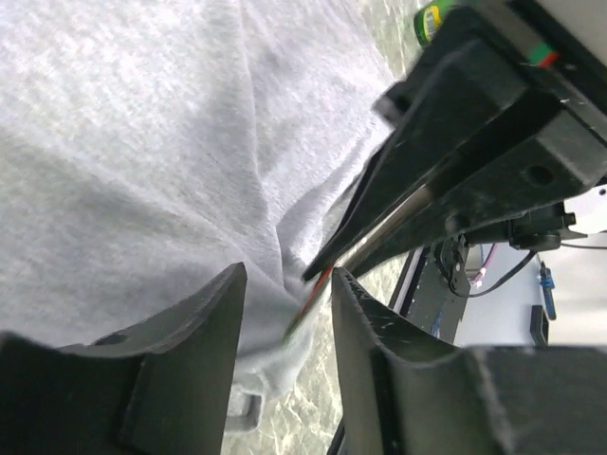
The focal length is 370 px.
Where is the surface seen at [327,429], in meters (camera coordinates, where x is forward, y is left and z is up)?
(0.304, -0.021, -0.165)

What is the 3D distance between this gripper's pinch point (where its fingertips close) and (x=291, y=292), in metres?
0.131

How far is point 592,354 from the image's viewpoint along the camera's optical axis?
0.033 metres

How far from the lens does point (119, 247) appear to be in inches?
7.82

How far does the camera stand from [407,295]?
0.422 meters

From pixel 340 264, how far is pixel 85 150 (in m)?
0.144

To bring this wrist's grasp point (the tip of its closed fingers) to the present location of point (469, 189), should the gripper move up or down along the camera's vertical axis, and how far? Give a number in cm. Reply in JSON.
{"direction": "up", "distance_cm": 3.1}

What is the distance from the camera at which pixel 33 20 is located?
180 millimetres

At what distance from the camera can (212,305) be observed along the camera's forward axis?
0.100m

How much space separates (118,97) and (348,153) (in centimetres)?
21.8

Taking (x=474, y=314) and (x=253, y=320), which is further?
(x=474, y=314)

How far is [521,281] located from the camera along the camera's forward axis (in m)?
0.772

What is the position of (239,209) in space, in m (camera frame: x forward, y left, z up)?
(0.261, 0.044, 0.014)

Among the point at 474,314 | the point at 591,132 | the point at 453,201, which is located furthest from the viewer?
the point at 474,314

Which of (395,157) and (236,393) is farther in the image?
(236,393)

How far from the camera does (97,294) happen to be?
18.9 cm

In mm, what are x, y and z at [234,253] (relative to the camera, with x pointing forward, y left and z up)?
(251, 45, -16)

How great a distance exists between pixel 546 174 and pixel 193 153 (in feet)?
0.644

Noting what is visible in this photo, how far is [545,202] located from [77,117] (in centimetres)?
21.1

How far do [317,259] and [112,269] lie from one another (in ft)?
0.363

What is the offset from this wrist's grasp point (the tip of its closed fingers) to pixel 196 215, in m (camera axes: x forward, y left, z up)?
(0.083, 0.060, 0.027)

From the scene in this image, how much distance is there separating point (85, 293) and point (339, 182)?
0.231 m

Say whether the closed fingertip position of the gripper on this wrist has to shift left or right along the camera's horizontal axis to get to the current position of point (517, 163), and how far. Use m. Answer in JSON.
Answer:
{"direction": "right", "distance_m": 0.067}

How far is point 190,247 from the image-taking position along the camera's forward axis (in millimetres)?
230

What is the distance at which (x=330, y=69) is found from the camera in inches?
14.05

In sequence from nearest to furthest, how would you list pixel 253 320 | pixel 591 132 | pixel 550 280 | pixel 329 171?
pixel 591 132
pixel 253 320
pixel 329 171
pixel 550 280

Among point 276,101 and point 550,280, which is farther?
point 550,280
